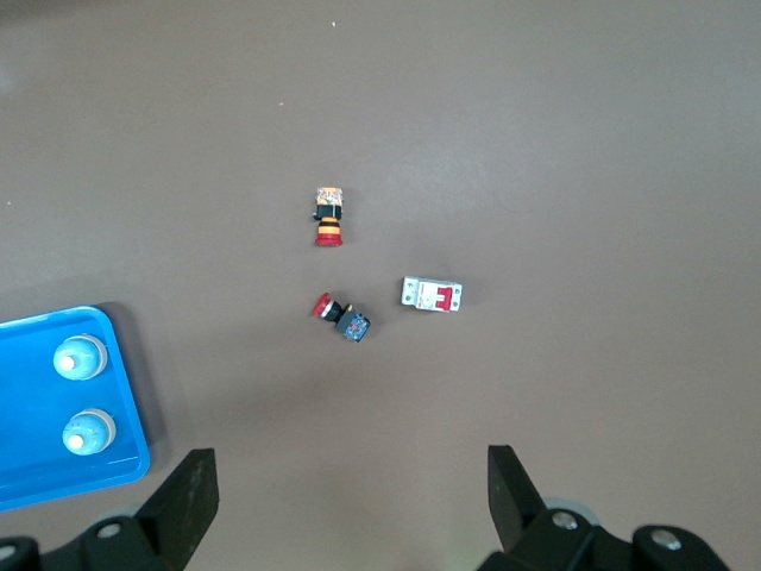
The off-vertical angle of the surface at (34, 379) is 89°.
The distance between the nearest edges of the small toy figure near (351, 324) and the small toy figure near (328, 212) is 6.5 cm.
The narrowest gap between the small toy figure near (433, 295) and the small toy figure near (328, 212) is 9.8 cm.
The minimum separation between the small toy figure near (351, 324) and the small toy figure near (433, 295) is 5.2 cm.
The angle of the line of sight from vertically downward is 7°.
